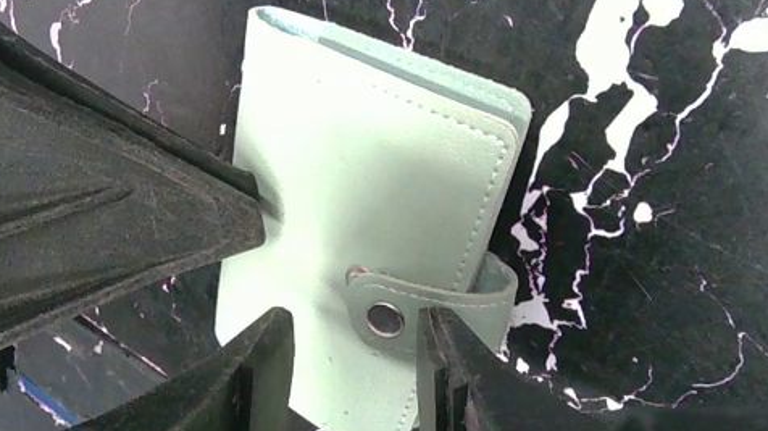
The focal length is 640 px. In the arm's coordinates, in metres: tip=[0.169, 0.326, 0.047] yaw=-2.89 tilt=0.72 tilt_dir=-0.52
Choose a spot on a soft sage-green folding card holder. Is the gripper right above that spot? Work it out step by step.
Soft sage-green folding card holder: at (381, 150)
Spot straight below the gripper: (374, 302)
Offset right in the image ≈ 0.000 m
Offset up in the image ≈ 0.038 m
Image right, in the arm's axes = (cos(yaw), sin(yaw)) = (cos(-2.89), sin(-2.89)) = (-0.969, -0.249)
Image up, in the arm's axes = (-sin(yaw), cos(yaw)) = (0.249, -0.969)
Move = offset right * image right + offset up * image up = 0.000 * (-0.969, -0.249) + 0.038 * (0.249, -0.969) = (0.009, -0.037) m
Target = tip + move = (0.169, 0.326) + (0.009, -0.037) = (0.178, 0.289) m
Length of the move = sqrt(0.009^2 + (-0.037)^2) = 0.038 m
Lined up (within 0.02 m)? 0.038 >= 0.02, so no
